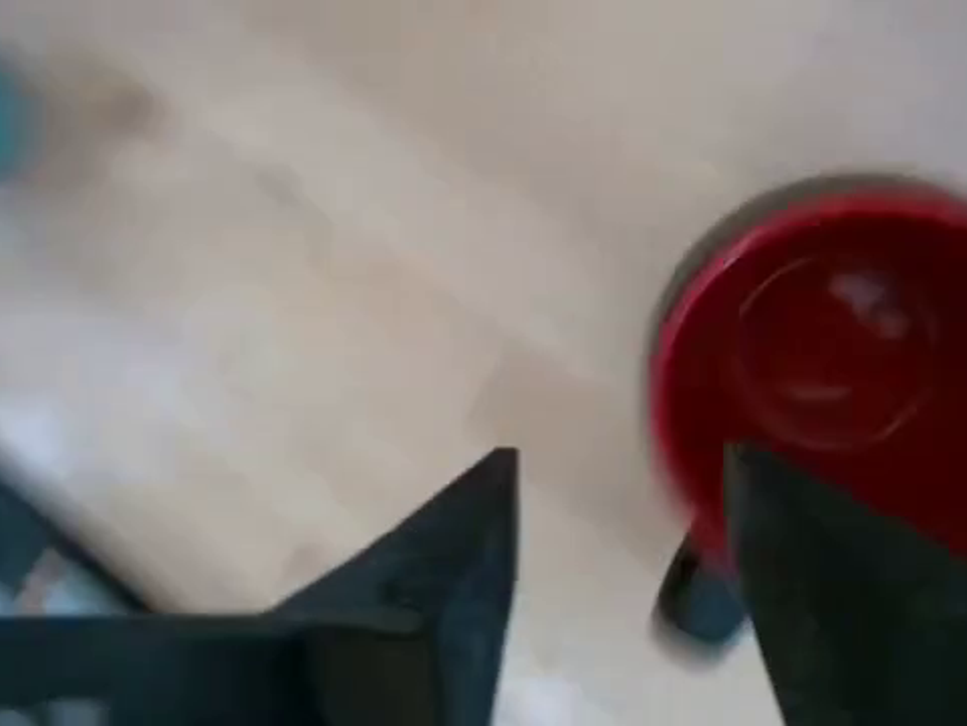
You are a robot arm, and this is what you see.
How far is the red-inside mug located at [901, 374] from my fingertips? 12.8 centimeters
